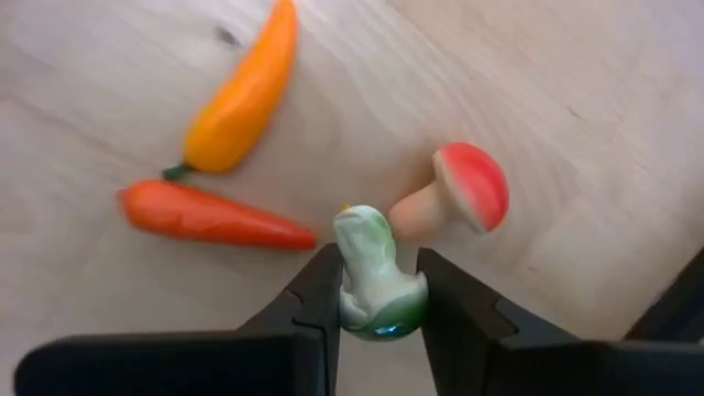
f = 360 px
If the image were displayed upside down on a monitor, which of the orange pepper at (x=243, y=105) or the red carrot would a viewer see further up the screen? The red carrot
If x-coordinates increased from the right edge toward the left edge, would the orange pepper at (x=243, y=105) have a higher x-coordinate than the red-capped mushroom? Yes
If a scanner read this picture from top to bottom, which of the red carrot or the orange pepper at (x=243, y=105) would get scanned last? The red carrot
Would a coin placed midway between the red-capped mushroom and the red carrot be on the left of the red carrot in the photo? No
